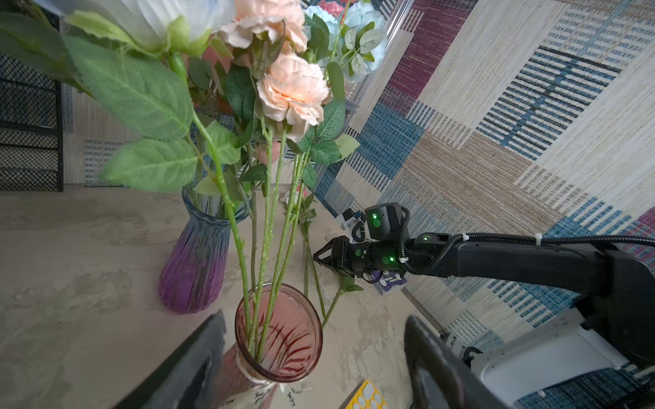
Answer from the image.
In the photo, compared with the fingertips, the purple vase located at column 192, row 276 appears higher.
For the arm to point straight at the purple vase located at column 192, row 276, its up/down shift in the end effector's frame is 19 cm down.
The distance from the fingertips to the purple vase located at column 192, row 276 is 35 cm.
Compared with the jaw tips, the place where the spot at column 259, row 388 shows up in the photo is lower.
